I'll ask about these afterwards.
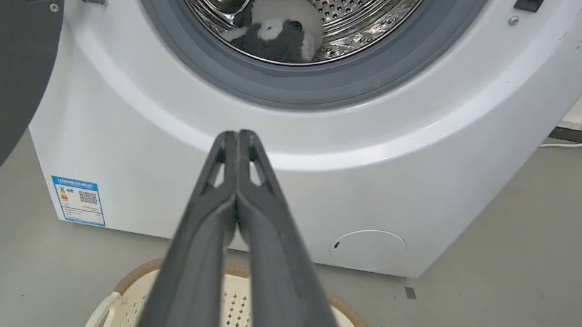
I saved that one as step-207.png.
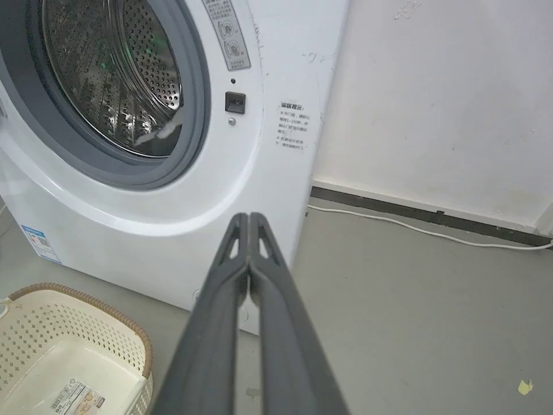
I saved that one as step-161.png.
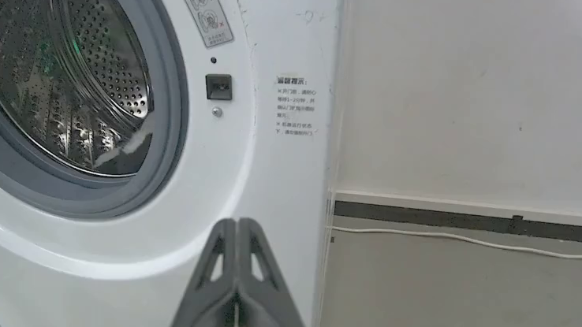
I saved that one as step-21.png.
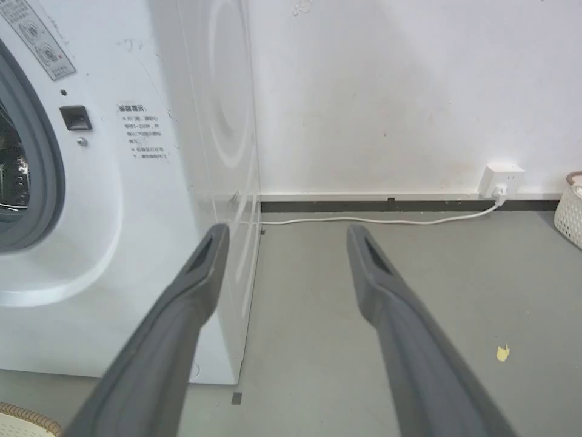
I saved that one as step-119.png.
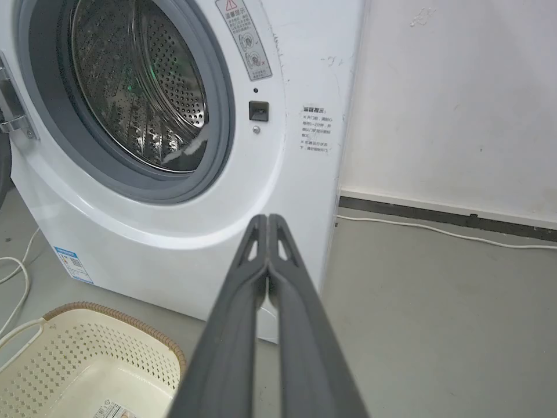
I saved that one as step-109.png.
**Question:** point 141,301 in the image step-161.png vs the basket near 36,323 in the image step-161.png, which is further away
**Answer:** Point 141,301 in the image step-161.png.

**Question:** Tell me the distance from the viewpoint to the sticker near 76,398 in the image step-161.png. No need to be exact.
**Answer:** 45 cm.

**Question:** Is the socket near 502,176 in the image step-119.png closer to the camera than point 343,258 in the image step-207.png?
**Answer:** No.

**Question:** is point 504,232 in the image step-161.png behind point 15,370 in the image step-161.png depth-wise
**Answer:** Yes.

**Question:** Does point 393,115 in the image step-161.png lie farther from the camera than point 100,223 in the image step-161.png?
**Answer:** Yes.

